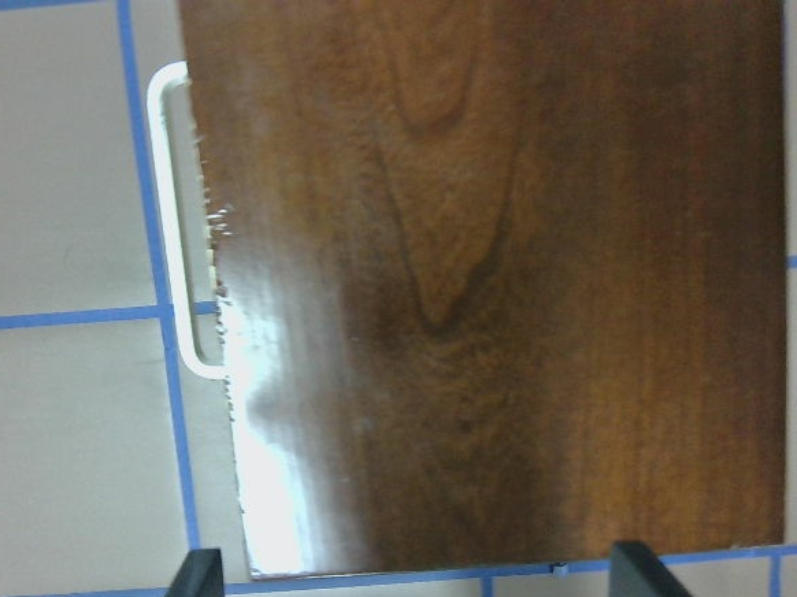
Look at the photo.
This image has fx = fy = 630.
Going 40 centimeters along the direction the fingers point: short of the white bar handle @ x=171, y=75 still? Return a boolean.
false
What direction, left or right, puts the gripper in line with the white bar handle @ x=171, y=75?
left
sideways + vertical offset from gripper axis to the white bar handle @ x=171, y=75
left: 11.6 centimeters / up: 17.3 centimeters
